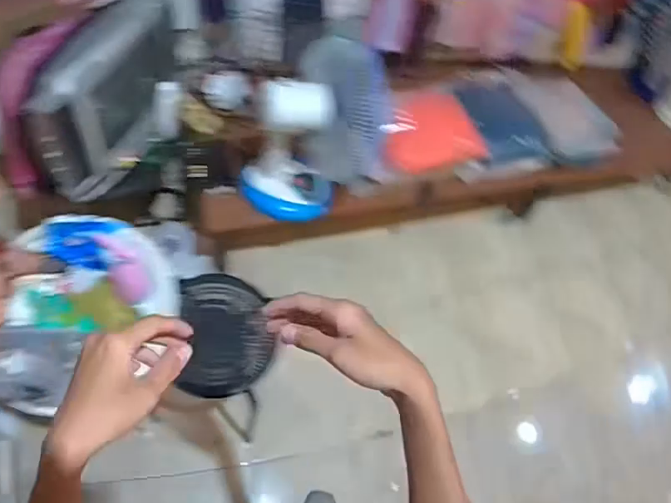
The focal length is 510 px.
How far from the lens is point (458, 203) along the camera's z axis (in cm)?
177.9

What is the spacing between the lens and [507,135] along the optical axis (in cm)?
164.8

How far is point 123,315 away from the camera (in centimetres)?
93.0

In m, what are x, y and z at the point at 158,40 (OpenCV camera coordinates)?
(-0.408, -0.522, 1.123)

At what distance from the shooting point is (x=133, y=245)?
996 millimetres

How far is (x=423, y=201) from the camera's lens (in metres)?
1.743

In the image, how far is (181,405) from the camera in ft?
4.761

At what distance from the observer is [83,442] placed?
1.011 feet

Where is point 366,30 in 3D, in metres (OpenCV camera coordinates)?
(0.128, -0.661, 1.468)

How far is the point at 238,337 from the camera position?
1.038m

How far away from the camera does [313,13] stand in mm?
1396

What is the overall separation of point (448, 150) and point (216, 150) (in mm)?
742

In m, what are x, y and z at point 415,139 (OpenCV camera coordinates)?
(0.265, -0.345, 1.591)
